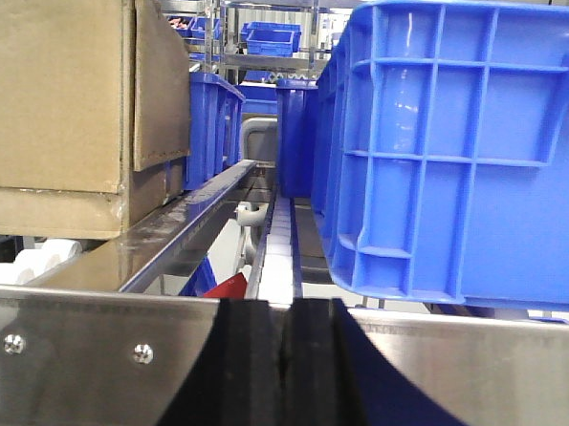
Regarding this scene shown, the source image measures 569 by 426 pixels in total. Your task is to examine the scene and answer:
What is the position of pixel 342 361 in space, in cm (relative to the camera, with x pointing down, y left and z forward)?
(2.8, -1.1, 8.9)

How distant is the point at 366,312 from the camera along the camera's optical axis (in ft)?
0.715

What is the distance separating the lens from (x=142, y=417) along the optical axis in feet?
0.685

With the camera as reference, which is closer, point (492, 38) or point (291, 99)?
point (492, 38)

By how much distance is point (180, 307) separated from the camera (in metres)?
0.211

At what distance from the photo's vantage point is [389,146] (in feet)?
0.873

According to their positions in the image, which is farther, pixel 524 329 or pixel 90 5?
pixel 90 5

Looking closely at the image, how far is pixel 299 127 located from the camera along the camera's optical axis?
0.670 meters

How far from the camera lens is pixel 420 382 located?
0.705 ft

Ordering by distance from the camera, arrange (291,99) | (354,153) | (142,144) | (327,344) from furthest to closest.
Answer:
(291,99), (142,144), (354,153), (327,344)

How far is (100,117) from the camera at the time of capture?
1.152ft

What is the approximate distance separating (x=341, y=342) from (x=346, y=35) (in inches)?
10.42

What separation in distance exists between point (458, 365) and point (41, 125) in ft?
1.040

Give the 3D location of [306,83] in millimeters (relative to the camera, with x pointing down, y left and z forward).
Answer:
(-184, -31, 667)

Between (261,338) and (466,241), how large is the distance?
206 mm

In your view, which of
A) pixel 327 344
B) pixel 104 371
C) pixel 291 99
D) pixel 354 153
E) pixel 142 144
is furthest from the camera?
pixel 291 99

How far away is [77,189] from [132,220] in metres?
0.048

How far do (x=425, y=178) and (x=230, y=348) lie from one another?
0.203 m

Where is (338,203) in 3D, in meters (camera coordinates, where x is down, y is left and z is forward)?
(-0.006, -0.037, 0.322)

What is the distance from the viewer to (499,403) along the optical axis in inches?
8.52

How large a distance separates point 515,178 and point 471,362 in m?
0.109

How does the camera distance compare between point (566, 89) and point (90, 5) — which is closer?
point (566, 89)

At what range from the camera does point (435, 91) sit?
10.08 inches
